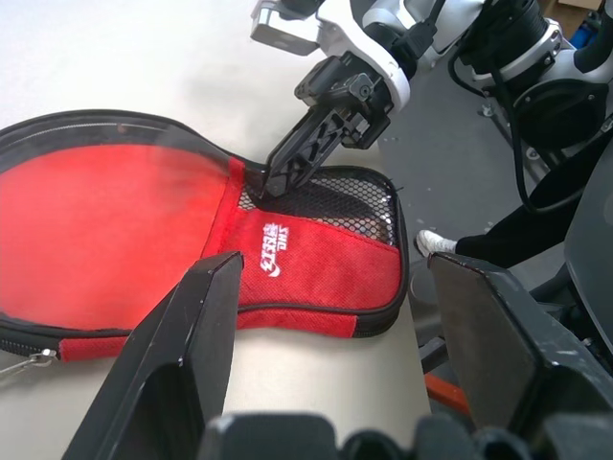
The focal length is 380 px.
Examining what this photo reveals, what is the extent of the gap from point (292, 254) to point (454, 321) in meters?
0.14

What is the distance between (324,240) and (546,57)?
0.22 metres

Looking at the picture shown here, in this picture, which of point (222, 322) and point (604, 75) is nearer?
point (222, 322)

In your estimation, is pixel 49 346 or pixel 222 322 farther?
pixel 49 346

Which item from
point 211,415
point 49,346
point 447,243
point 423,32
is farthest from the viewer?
point 447,243

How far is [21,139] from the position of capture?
215 millimetres

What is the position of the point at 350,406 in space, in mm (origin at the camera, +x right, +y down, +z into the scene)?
(23, 87, 191)

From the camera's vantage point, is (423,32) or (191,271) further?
(423,32)

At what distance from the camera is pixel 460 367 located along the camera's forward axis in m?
0.09

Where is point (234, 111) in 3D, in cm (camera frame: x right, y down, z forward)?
(-6.2, -10.8, 32.7)

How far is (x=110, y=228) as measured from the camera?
20.6cm

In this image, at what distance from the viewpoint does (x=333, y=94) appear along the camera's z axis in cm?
21.6

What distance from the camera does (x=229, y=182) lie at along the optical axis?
24.5 cm

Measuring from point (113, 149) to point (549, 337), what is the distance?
9.74 inches

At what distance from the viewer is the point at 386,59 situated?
21.3 centimetres

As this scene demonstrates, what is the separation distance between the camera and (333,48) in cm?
22.2

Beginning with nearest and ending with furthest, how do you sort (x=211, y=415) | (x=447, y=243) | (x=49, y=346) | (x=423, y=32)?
1. (x=211, y=415)
2. (x=49, y=346)
3. (x=423, y=32)
4. (x=447, y=243)

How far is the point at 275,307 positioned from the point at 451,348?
120 millimetres

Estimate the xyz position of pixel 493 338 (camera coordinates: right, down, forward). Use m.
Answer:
(0.036, 0.020, 0.071)

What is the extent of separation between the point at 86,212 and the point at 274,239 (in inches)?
4.15

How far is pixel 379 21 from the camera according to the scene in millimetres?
232

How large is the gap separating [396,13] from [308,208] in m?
0.13

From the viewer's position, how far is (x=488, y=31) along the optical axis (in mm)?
265
